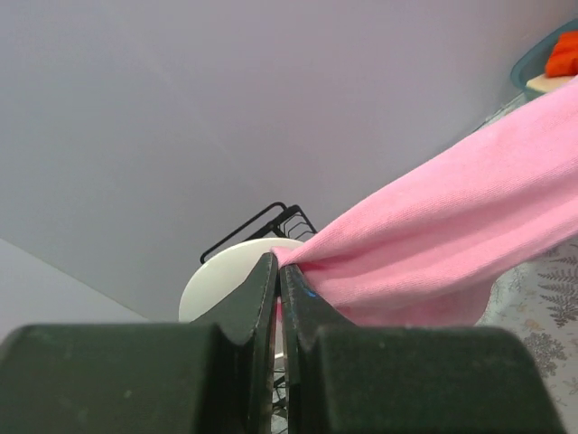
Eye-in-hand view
the point at (465, 60) camera depth (metres): 0.720
shallower of the point at (429, 50) and the point at (22, 24): point at (22, 24)
sensor-to-point at (163, 283) distance (metres): 0.784
camera depth of the point at (247, 177) (metres): 0.707
the point at (228, 271) z-depth (metres): 0.384
distance from camera to the point at (249, 176) (metres): 0.708
d(the point at (22, 24), the point at (429, 50)) (metres): 0.674
the point at (228, 271) to the point at (247, 177) dist (metres): 0.352
